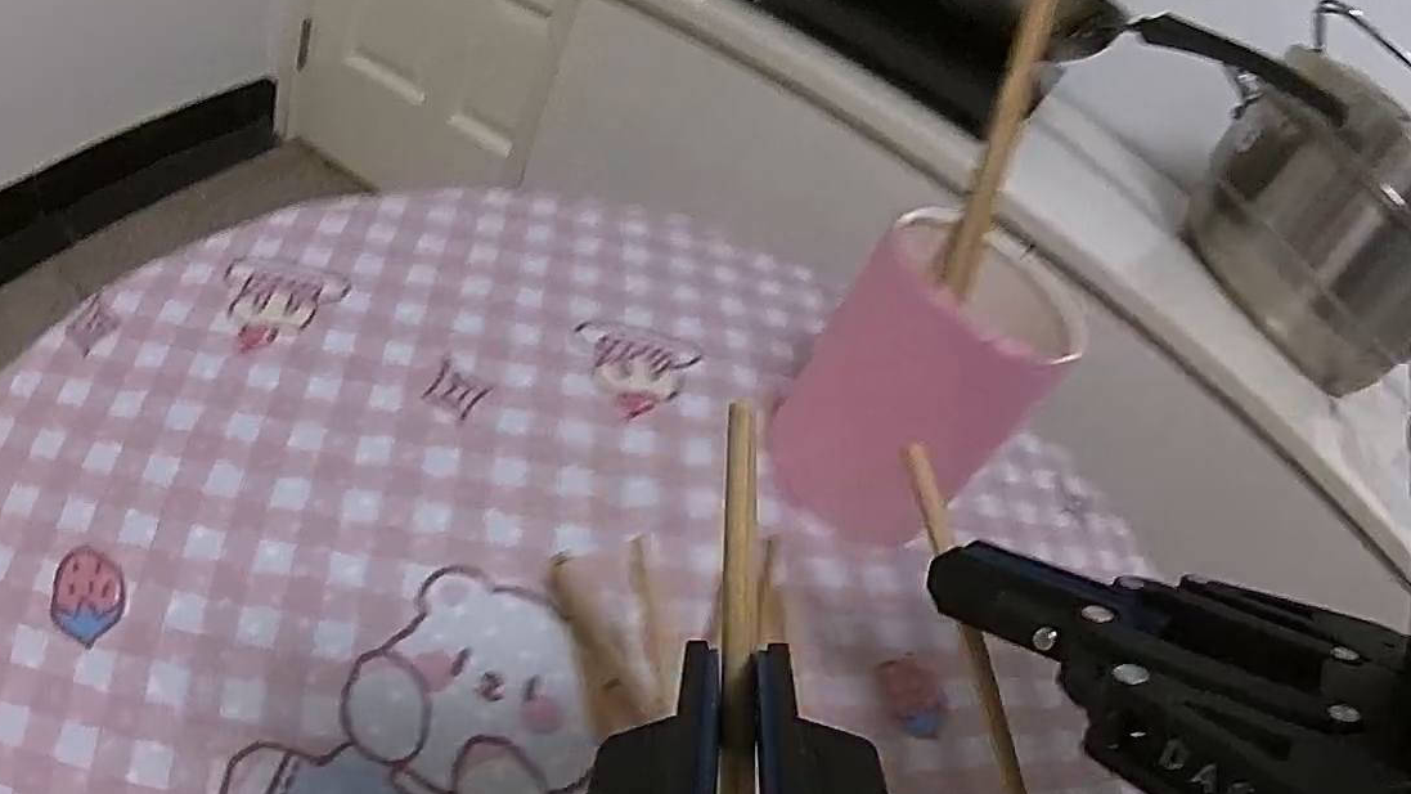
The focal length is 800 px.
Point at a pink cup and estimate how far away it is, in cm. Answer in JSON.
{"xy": [907, 363], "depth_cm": 25.7}
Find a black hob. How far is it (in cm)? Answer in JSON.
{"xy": [871, 16], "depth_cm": 50.6}
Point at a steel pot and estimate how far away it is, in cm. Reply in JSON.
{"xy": [1349, 236], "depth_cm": 47.8}
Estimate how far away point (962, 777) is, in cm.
25.8
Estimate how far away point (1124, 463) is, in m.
0.528
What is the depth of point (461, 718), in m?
0.207
